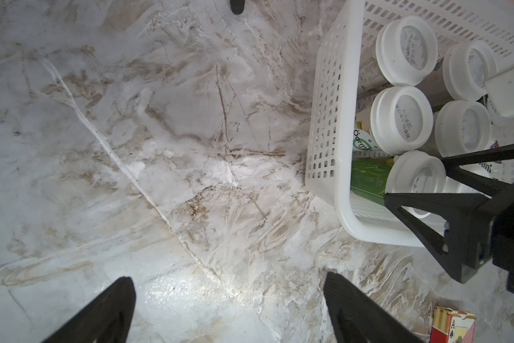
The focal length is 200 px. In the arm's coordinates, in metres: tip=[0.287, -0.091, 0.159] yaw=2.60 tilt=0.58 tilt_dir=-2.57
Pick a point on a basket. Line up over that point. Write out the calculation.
Basket: pixel (465, 14)
Where the gripper would land: (195, 222)
Offset right in the picture ≈ 0.295 m
Offset up in the picture ≈ 0.226 m
Picture right, in the arm's axes = (cos(yaw), sin(yaw)) = (cos(2.60), sin(2.60)) = (-0.857, 0.516)
Picture up, in the arm's axes = (-sin(yaw), cos(yaw)) = (-0.516, -0.857)
Move = offset right * picture right + offset up * picture up = 0.295 * (-0.857, 0.516) + 0.226 * (-0.516, -0.857) = (-0.369, -0.041) m
Goal = tip + move = (0.287, -0.091) + (-0.369, -0.041) = (-0.082, -0.132) m
Length of the move = sqrt((-0.369)^2 + (-0.041)^2) = 0.371 m
Lined up before the move (within 0.02 m)? 0.371 >= 0.02, so no
